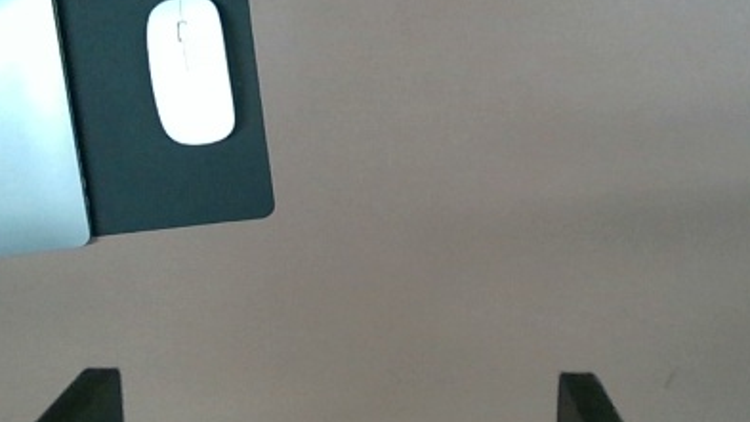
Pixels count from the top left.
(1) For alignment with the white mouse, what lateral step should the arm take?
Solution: That's 142 mm left.
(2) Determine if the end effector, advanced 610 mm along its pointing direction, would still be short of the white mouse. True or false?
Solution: false
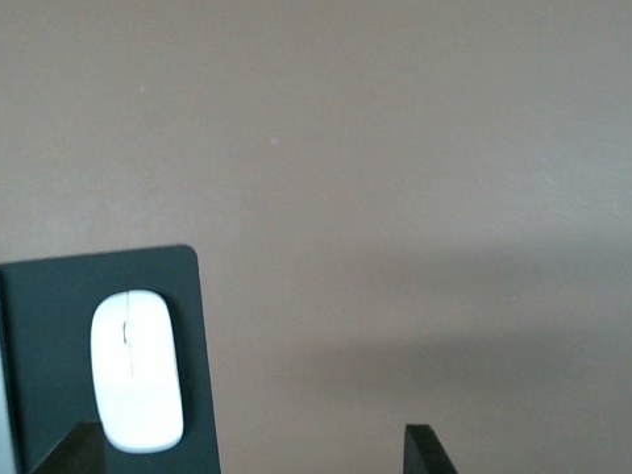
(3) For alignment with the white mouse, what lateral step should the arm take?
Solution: That's 97 mm left.
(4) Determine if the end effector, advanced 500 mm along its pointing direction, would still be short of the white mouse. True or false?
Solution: false
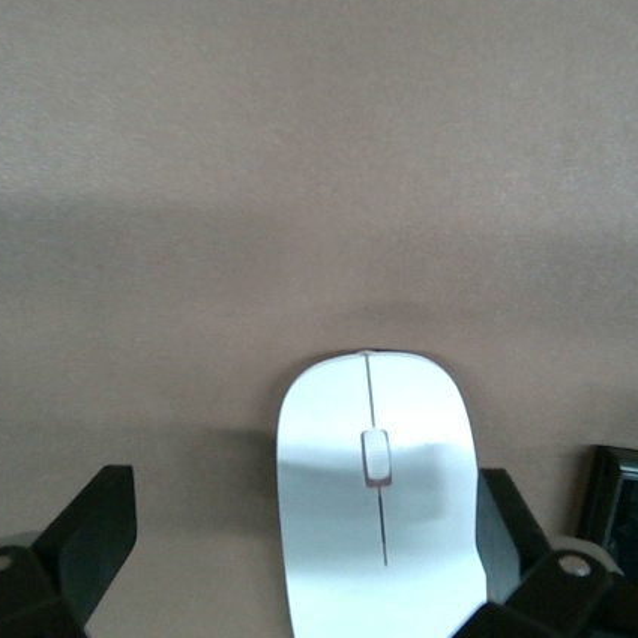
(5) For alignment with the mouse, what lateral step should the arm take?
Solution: That's 20 mm right.
